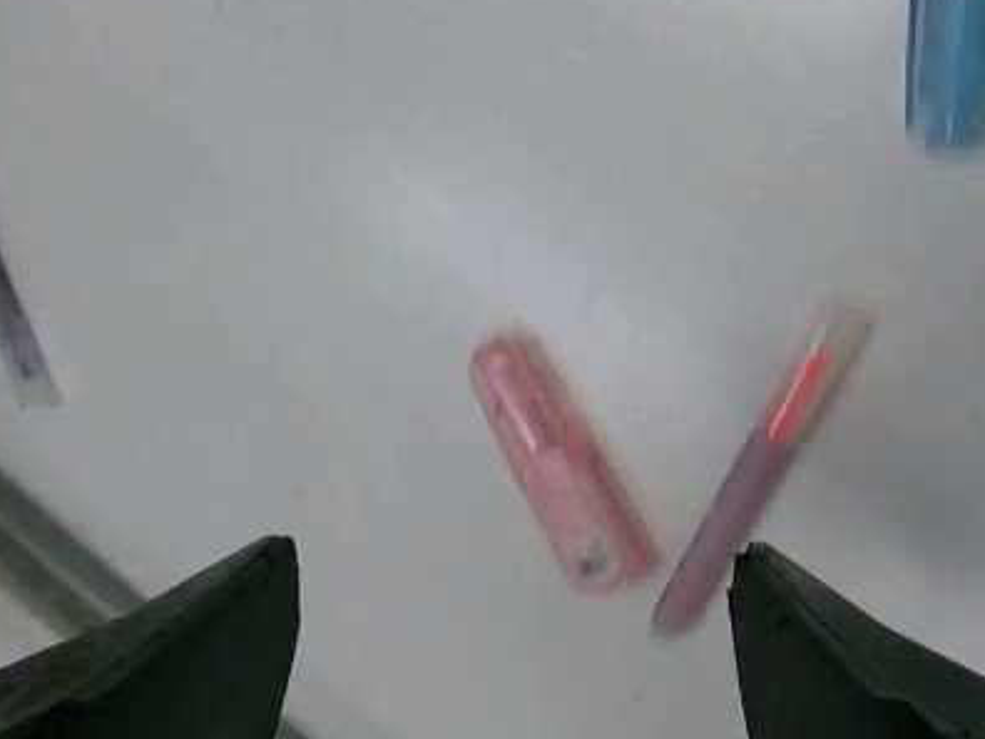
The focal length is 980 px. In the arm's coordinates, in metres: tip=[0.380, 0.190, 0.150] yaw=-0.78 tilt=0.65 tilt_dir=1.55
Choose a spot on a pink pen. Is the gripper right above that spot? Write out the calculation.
Pink pen: at (789, 416)
Going straight down, the gripper lands at: (770, 321)
Error right in the picture: about 0.008 m
Error up in the picture: about -0.023 m
Picture right, in the arm's axes = (cos(yaw), sin(yaw)) = (cos(-0.78), sin(-0.78)) = (0.711, -0.703)
Picture up, in the arm's axes = (-sin(yaw), cos(yaw)) = (0.703, 0.711)
Move = error right * picture right + error up * picture up = 0.008 * (0.711, -0.703) + (-0.023) * (0.703, 0.711) = (-0.010, -0.022) m
Goal = tip + move = (0.380, 0.190) + (-0.010, -0.022) = (0.370, 0.168) m
Distance to move = sqrt((-0.010)^2 + (-0.022)^2) = 0.024 m
Lined up (within 0.02 m)? 0.024 >= 0.02, so no
